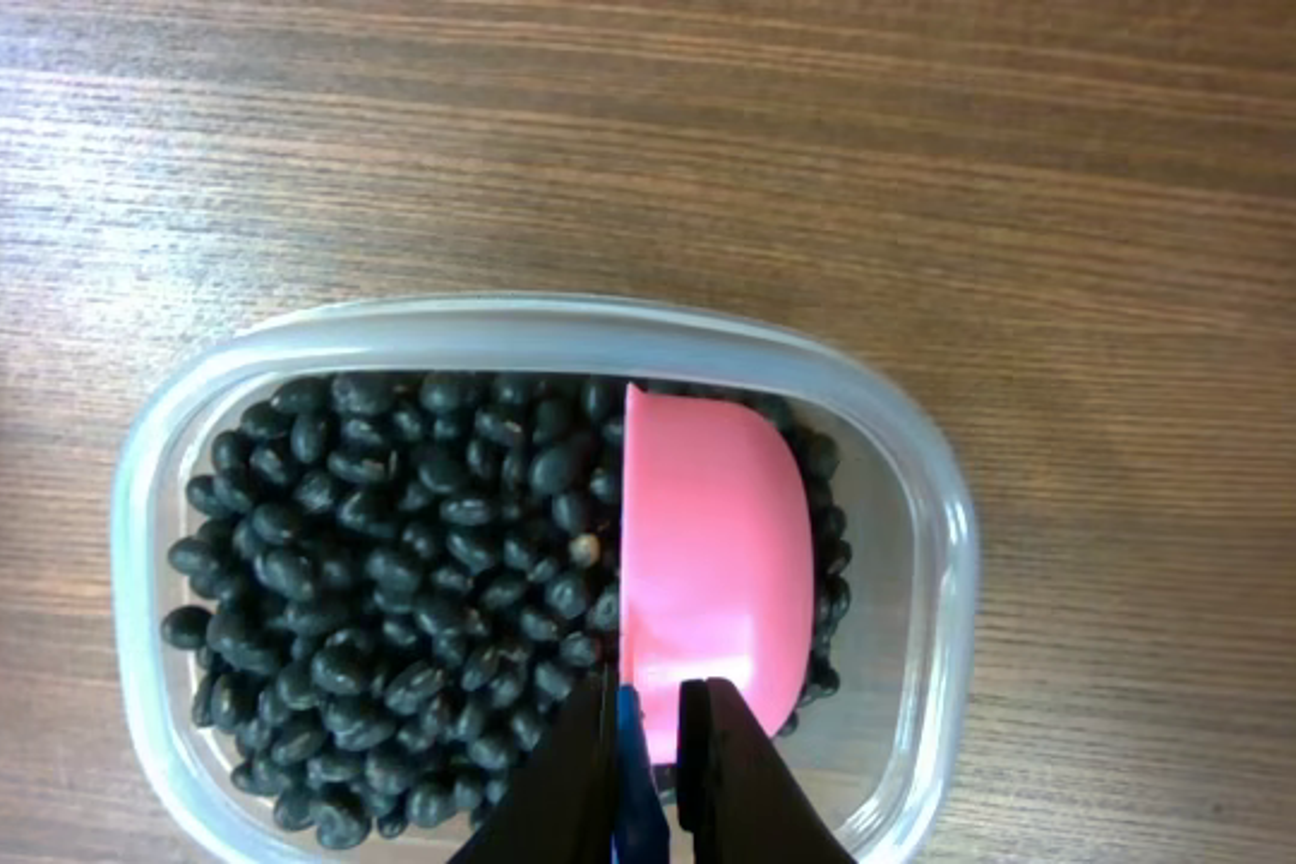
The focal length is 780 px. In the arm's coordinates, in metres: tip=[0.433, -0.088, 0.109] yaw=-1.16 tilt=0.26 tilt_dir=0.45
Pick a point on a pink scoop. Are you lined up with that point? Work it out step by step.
Pink scoop: pixel (718, 524)
Where the gripper would land: (662, 602)
Offset right in the image ≈ 0.010 m
Offset up in the image ≈ 0.012 m
Image right, in the arm's axes = (cos(yaw), sin(yaw)) = (cos(-1.16), sin(-1.16)) = (0.399, -0.917)
Image up, in the arm's axes = (-sin(yaw), cos(yaw)) = (0.917, 0.399)
Move = offset right · image right + offset up · image up = 0.010 · (0.399, -0.917) + 0.012 · (0.917, 0.399) = (0.015, -0.004) m
Goal = tip + move = (0.433, -0.088) + (0.015, -0.004) = (0.448, -0.092) m
Distance to move = √(0.015² + (-0.004)²) = 0.016 m
Lined up (within 0.02 m)? 0.016 < 0.02, so yes
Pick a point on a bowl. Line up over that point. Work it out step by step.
Bowl: pixel (872, 745)
Where the gripper would land: (662, 602)
Offset right in the image ≈ 0.059 m
Offset up in the image ≈ -0.075 m
Image right, in the arm's axes = (cos(yaw), sin(yaw)) = (cos(-1.16), sin(-1.16)) = (0.399, -0.917)
Image up, in the arm's axes = (-sin(yaw), cos(yaw)) = (0.917, 0.399)
Move = offset right · image right + offset up · image up = 0.059 · (0.399, -0.917) + (-0.075) · (0.917, 0.399) = (-0.045, -0.084) m
Goal = tip + move = (0.433, -0.088) + (-0.045, -0.084) = (0.388, -0.172) m
Distance to move = √((-0.045)² + (-0.084)²) = 0.095 m
Already lined up (within 0.02 m)? 0.095 ≥ 0.02, so no
